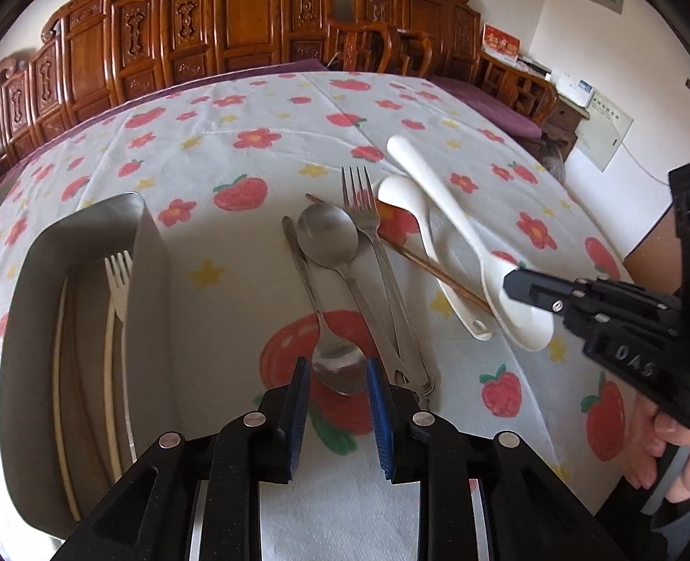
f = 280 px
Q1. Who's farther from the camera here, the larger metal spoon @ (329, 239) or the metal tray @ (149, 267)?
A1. larger metal spoon

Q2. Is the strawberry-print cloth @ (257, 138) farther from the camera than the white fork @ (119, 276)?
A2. Yes.

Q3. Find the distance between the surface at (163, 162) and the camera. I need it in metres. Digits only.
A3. 0.257

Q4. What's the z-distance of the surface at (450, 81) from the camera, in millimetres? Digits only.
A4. 1012

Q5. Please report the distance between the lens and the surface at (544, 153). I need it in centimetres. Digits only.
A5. 120.4

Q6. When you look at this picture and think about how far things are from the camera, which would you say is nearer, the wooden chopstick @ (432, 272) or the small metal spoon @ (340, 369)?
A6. small metal spoon

